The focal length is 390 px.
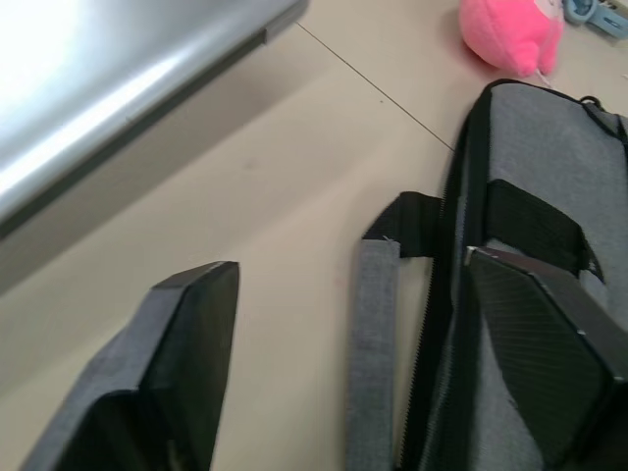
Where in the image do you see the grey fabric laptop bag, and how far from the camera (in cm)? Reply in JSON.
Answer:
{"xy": [549, 196], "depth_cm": 19.9}

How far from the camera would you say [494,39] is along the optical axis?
267 millimetres

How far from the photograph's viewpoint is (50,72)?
124 mm

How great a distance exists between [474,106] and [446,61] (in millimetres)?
65

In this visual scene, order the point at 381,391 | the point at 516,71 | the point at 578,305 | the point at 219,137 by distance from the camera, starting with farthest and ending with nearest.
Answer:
the point at 516,71 → the point at 219,137 → the point at 381,391 → the point at 578,305

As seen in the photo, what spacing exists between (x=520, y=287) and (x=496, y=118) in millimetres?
178

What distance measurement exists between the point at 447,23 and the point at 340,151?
18.0 centimetres

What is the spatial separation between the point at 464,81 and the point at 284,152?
16.0cm

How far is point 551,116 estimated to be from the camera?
0.775 ft

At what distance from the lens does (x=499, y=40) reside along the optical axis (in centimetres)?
26.6

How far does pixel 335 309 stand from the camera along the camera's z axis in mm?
179

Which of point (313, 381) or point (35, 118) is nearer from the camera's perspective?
point (35, 118)

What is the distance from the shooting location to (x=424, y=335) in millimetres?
170

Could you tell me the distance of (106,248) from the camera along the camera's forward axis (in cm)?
16.3

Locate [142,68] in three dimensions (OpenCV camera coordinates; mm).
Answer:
(-59, -57, 132)

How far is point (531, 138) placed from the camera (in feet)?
0.72

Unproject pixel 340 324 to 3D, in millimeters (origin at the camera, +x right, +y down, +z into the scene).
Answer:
(11, 42, 177)
